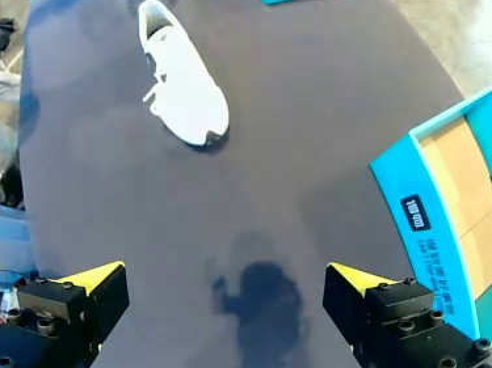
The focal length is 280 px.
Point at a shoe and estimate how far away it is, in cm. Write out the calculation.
Position in the image: (184, 97)
Opposite edges: (151, 88), (200, 59)
Size in pixels = sqrt((200 - 151)^2 + (88 - 59)^2) = 57 px
Physical size: about 9.1 cm
Distance = focal length * physical size / size in pixels = 280 * 9.1 / 57 = 44.7 cm
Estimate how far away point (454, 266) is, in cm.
25.7
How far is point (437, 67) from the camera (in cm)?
47.2
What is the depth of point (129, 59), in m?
0.530
